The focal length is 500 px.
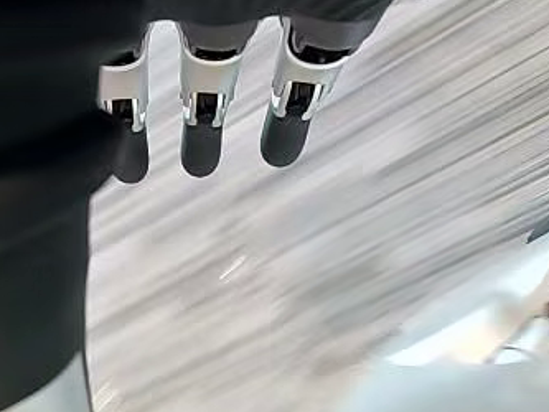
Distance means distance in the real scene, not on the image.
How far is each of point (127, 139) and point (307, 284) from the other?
17.69 inches

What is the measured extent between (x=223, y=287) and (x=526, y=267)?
0.996ft

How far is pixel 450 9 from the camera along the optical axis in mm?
624

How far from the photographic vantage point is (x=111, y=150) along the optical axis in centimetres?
5.9

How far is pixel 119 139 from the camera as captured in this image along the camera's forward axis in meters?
0.062

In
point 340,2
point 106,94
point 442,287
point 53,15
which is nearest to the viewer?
point 53,15

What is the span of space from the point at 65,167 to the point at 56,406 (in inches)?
1.29

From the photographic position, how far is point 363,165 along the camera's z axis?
603mm

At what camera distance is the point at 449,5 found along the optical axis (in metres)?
0.625

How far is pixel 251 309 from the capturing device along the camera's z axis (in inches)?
23.28

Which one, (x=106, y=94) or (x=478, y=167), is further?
(x=478, y=167)

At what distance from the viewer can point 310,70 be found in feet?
0.482

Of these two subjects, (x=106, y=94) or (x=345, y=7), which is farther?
(x=106, y=94)

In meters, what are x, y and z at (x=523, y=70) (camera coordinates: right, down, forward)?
(0.254, -0.143, 0.596)

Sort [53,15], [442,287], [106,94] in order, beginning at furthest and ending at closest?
[442,287] > [106,94] > [53,15]

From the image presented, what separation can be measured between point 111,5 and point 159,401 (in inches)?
24.06

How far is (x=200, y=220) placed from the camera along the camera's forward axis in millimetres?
624

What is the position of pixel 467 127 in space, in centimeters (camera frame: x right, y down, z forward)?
(19.9, -8.3, 59.1)

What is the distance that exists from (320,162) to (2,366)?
1.868 feet

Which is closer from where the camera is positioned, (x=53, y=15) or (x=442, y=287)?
(x=53, y=15)

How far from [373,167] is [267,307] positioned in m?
0.199

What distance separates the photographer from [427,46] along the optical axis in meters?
0.620

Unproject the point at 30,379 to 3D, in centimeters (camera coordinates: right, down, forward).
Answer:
(-3.0, 2.2, 5.7)
